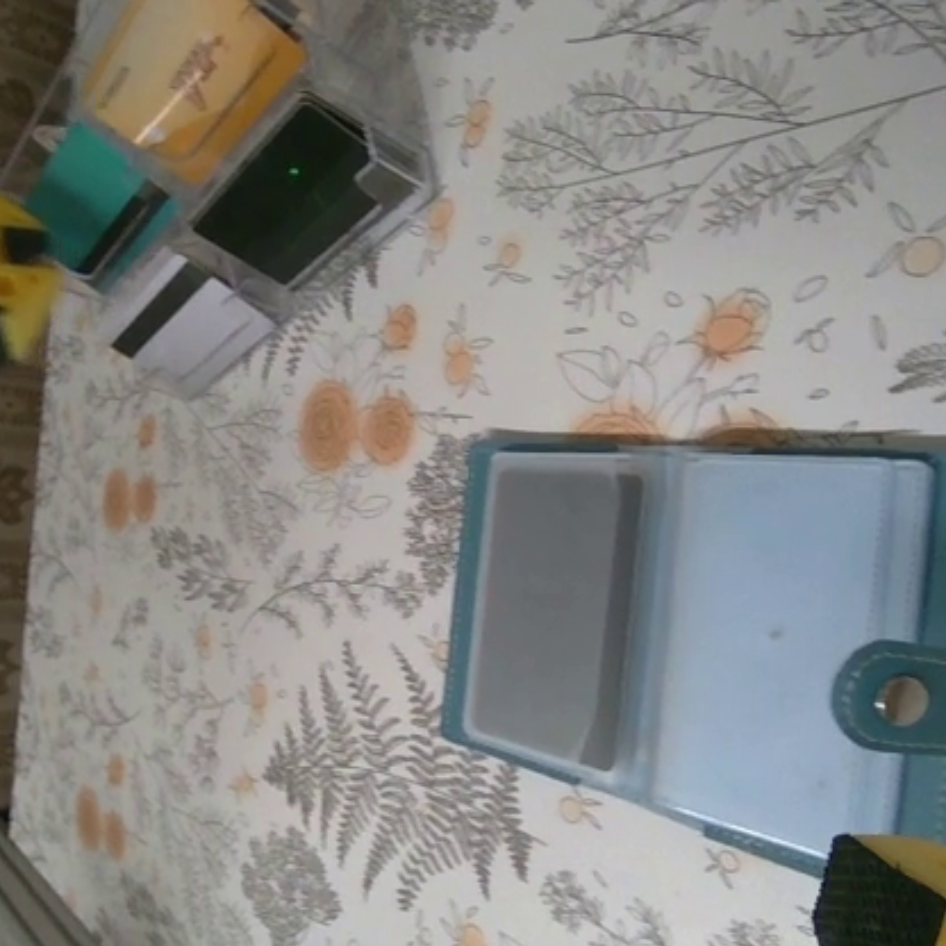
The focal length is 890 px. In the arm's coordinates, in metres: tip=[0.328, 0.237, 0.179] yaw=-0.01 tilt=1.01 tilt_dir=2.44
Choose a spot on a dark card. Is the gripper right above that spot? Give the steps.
Dark card: at (289, 194)
Where the gripper would land: (939, 761)
Error right in the picture ≈ -0.193 m
Error up in the picture ≈ 0.204 m
Picture right, in the arm's axes = (cos(yaw), sin(yaw)) = (cos(-0.01), sin(-0.01)) = (1.000, -0.010)
Picture up, in the arm's axes = (-sin(yaw), cos(yaw)) = (0.010, 1.000)
Move = error right · picture right + error up · picture up = -0.193 · (1.000, -0.010) + 0.204 · (0.010, 1.000) = (-0.191, 0.206) m
Target = tip + move = (0.328, 0.237) + (-0.191, 0.206) = (0.137, 0.443) m
Distance to move = √((-0.191)² + 0.206²) = 0.281 m
Lined up (within 0.02 m)? 0.281 ≥ 0.02, so no
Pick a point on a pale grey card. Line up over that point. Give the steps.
Pale grey card: at (187, 330)
Where the gripper would land: (939, 761)
Error right in the picture ≈ -0.296 m
Error up in the picture ≈ 0.183 m
Picture right, in the arm's axes = (cos(yaw), sin(yaw)) = (cos(-0.01), sin(-0.01)) = (1.000, -0.010)
Picture up, in the arm's axes = (-sin(yaw), cos(yaw)) = (0.010, 1.000)
Move = error right · picture right + error up · picture up = -0.296 · (1.000, -0.010) + 0.183 · (0.010, 1.000) = (-0.294, 0.186) m
Target = tip + move = (0.328, 0.237) + (-0.294, 0.186) = (0.034, 0.423) m
Distance to move = √((-0.294)² + 0.186²) = 0.348 m
Lined up already (within 0.02 m)? 0.348 ≥ 0.02, so no
